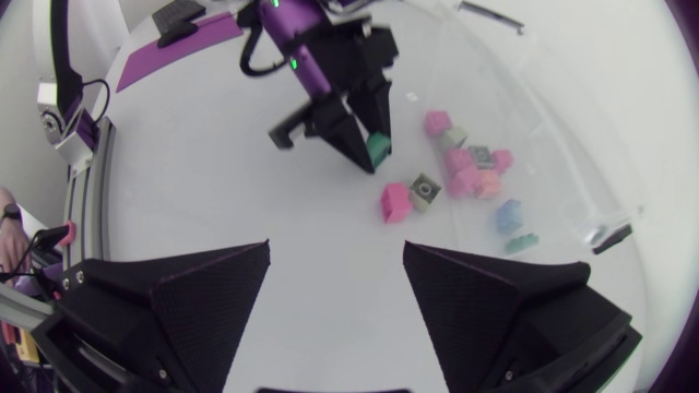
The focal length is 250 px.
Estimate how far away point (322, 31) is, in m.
0.175
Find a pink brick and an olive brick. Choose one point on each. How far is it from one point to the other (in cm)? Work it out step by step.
Pink brick: pixel (394, 202), depth ~ 24.0 cm
Olive brick: pixel (426, 190), depth ~ 26.5 cm
Offset across the image ~ 4.4 cm
Depth offset = 26.5 - 24.0 = 2.5 cm
Distance = sqrt(offset across the image**2 + depth offset**2) = sqrt(4.4**2 + 2.5**2) = 5.1 cm
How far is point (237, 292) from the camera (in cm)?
7.6
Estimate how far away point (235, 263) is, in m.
0.075
